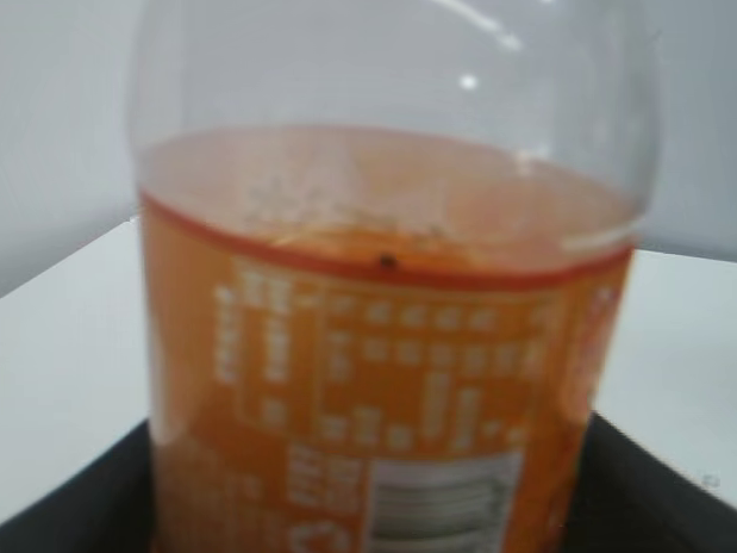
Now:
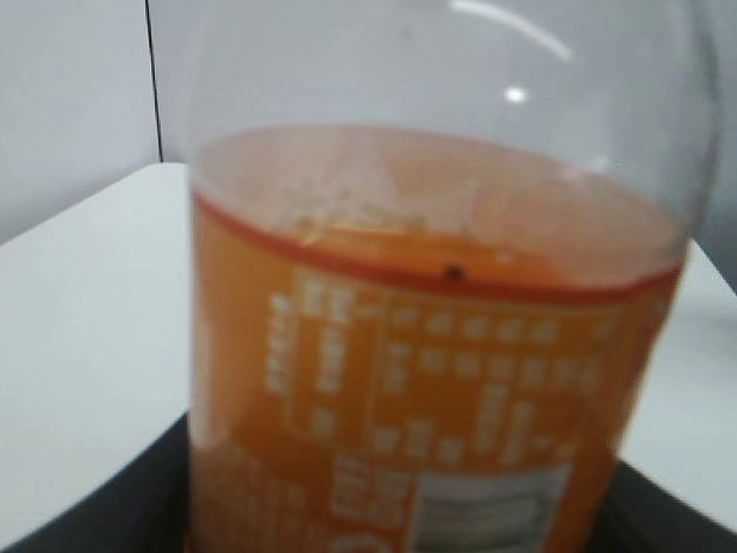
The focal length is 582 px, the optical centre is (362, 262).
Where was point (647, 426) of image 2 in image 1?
out of view
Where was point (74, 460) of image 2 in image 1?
out of view
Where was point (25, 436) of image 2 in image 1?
out of view
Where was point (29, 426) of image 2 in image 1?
out of view
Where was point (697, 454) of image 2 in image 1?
out of view
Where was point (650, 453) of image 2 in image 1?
out of view
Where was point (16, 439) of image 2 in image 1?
out of view
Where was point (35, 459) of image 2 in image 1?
out of view
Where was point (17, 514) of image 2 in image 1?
out of view
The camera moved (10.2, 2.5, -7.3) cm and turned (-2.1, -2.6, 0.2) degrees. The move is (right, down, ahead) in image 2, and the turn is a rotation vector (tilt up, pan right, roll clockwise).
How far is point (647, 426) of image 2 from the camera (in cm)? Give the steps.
Same point in image 1: out of view, so can't triangulate
Estimated depth: about 32.2 cm
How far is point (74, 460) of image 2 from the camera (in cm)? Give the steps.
Same point in image 1: out of view, so can't triangulate
Estimated depth: about 27.9 cm
